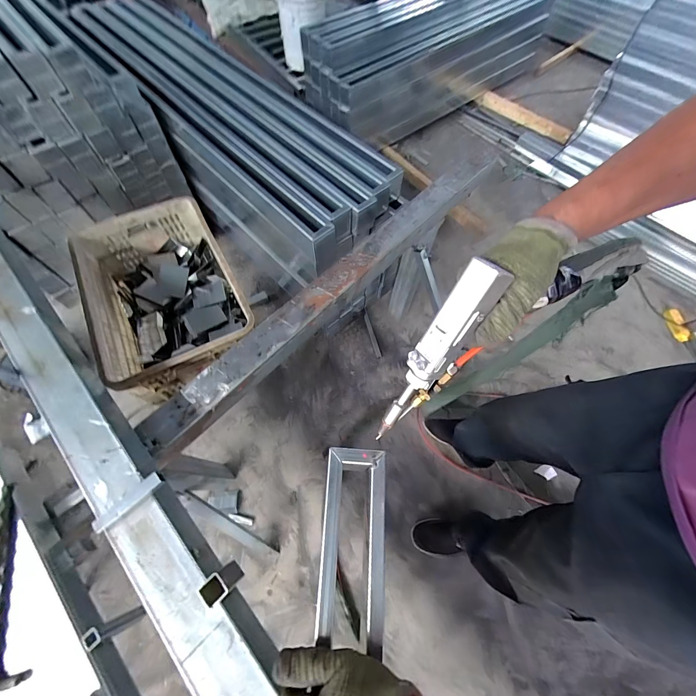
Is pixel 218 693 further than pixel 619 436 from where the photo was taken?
No

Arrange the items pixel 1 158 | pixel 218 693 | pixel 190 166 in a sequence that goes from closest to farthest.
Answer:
1. pixel 218 693
2. pixel 1 158
3. pixel 190 166

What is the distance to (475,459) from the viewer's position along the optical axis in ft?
3.634

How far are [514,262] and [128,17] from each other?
1838mm

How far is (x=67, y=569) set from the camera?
51.8cm

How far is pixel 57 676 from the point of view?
17.23 inches

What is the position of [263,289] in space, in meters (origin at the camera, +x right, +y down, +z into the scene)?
(-0.405, -0.277, 1.492)

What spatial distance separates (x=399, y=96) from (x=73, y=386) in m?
2.029

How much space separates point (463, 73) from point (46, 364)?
246.3cm

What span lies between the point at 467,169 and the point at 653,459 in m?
0.941

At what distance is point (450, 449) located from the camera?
122.7 cm

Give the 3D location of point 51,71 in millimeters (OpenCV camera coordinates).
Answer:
(-827, -770, 873)

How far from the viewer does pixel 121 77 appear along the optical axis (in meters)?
1.015

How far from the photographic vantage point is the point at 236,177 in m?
1.012

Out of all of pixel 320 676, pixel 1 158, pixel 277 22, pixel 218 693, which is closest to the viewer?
pixel 320 676

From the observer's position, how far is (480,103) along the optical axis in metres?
2.225

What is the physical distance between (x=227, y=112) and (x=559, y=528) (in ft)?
4.880

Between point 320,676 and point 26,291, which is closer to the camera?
point 320,676

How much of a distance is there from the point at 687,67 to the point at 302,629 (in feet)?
9.264

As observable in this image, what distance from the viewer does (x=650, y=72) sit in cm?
150.4

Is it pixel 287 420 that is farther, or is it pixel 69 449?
pixel 287 420

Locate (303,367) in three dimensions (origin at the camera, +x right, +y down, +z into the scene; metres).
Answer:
(-0.196, 0.087, 1.362)

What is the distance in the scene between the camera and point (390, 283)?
4.695ft
